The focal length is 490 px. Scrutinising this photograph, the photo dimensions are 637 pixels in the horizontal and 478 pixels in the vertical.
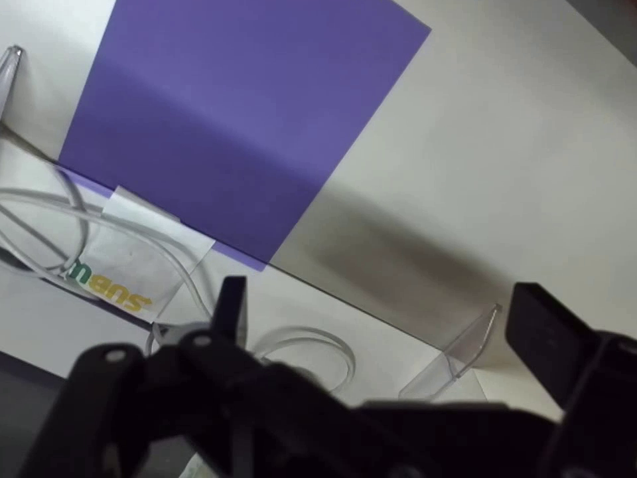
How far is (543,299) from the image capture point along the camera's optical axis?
0.148m

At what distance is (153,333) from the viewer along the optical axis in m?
0.647

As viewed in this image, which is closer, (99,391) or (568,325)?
(99,391)

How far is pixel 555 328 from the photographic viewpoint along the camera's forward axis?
0.138m

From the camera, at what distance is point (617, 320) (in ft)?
2.186

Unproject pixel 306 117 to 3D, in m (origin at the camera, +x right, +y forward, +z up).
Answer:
(-0.013, 0.503, 0.125)

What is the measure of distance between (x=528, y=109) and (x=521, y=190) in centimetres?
9.3

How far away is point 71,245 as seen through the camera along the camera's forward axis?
57.0 cm

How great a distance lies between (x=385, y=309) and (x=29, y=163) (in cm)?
45.8

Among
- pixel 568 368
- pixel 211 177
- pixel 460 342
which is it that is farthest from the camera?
pixel 460 342

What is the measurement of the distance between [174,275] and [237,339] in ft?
1.613

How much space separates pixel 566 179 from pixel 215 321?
0.527 meters

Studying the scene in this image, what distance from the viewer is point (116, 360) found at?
0.102 metres

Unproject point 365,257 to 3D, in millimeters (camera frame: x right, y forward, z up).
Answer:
(57, 600, -23)

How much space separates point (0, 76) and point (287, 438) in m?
0.514

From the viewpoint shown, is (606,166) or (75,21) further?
(606,166)

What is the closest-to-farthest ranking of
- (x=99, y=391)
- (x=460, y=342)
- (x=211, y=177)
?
(x=99, y=391), (x=211, y=177), (x=460, y=342)

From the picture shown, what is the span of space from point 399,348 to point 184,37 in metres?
0.475

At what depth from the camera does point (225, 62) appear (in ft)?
1.543

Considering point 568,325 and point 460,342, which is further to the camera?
point 460,342

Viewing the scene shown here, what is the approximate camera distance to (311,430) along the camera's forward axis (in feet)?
0.264

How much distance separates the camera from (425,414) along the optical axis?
0.096 m

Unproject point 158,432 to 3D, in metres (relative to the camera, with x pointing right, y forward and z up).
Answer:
(-0.038, 0.112, -0.046)
